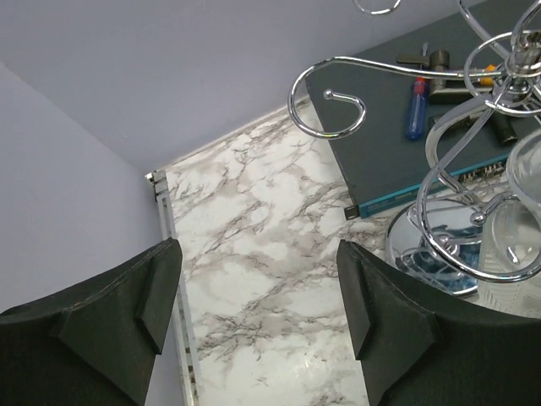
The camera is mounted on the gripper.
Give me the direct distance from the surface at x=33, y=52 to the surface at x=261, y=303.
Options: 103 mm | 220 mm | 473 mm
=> 473 mm
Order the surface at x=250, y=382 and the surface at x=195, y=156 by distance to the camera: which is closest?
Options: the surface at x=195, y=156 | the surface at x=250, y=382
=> the surface at x=250, y=382
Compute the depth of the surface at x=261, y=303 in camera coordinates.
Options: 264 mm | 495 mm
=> 495 mm
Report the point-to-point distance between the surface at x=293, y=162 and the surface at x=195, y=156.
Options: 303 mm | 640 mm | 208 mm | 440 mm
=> 208 mm
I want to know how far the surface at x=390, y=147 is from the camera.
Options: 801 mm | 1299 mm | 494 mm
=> 494 mm
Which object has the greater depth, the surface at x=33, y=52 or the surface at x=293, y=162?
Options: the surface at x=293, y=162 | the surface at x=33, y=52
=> the surface at x=293, y=162
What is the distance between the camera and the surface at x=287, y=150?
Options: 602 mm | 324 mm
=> 602 mm
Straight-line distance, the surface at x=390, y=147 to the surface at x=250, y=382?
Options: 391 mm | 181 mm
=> 391 mm
